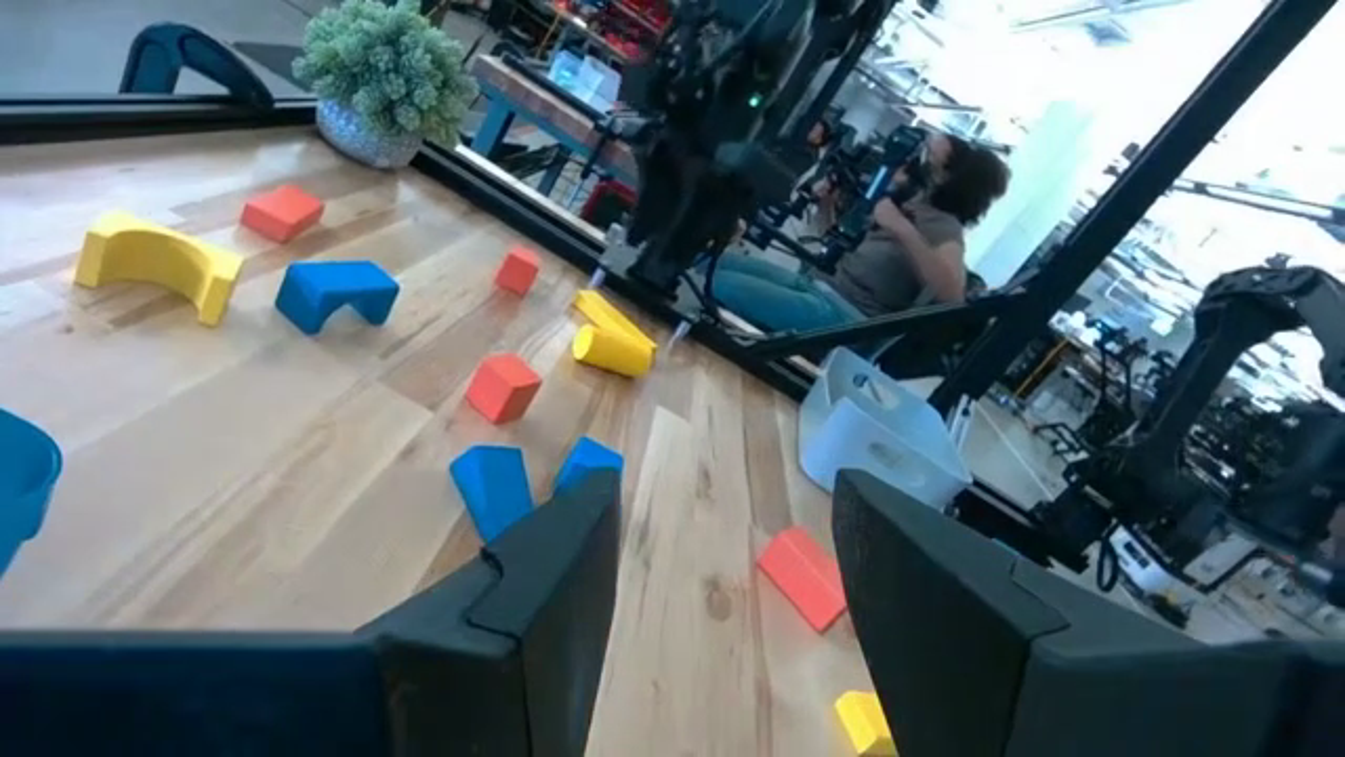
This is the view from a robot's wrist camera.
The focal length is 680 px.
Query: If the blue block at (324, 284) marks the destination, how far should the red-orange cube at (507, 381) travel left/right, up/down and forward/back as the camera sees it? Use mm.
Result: left by 97 mm / up by 55 mm / back by 29 mm
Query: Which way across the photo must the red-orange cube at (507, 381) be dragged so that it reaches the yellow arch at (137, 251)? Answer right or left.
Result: left
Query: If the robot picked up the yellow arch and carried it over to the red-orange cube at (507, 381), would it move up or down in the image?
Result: down
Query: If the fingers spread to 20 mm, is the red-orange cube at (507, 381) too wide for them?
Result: yes
